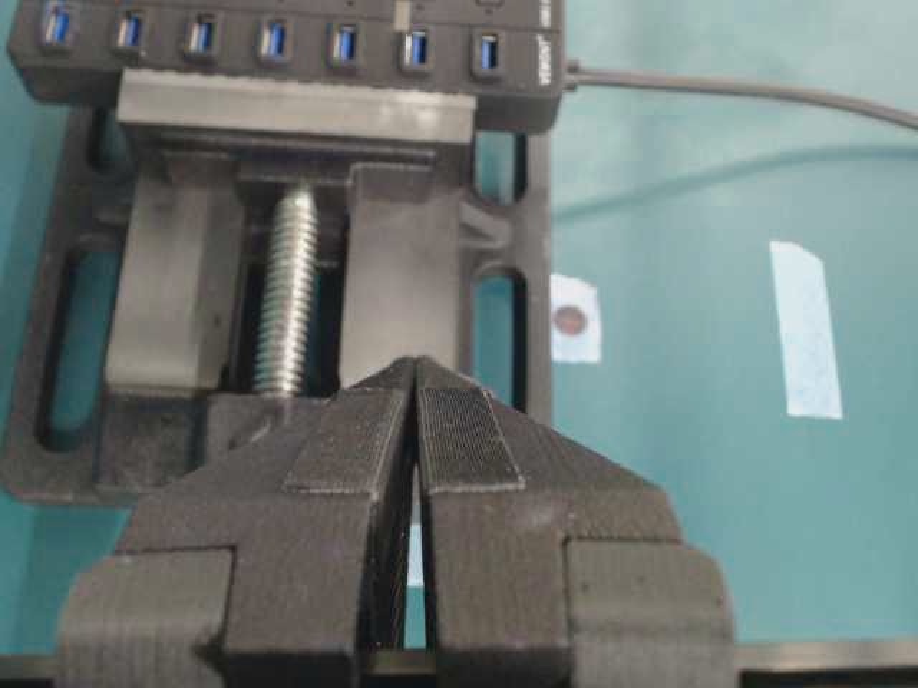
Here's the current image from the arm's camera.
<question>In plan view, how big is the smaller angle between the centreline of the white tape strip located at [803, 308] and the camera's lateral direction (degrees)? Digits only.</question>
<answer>89</answer>
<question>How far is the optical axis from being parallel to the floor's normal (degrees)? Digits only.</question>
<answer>21</answer>
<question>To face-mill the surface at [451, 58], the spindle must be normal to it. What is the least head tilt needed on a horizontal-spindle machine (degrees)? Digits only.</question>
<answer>83</answer>
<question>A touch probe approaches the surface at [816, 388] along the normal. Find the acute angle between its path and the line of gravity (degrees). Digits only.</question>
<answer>0</answer>
